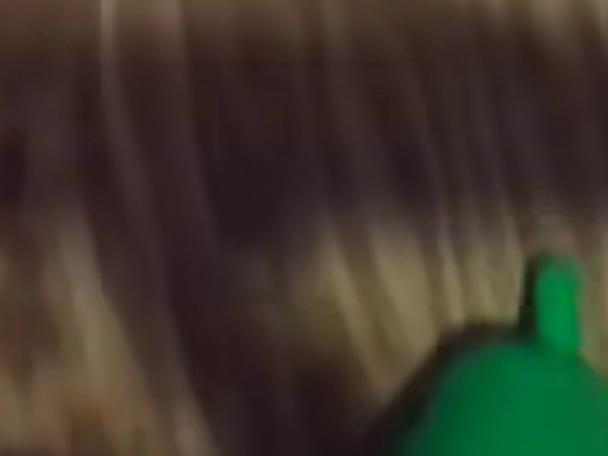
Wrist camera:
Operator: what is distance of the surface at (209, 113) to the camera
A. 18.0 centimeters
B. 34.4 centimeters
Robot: A.
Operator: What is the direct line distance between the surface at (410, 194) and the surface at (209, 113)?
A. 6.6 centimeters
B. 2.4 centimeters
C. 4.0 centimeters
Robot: C.
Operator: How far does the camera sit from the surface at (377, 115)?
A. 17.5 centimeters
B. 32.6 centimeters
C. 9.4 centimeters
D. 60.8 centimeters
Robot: A.
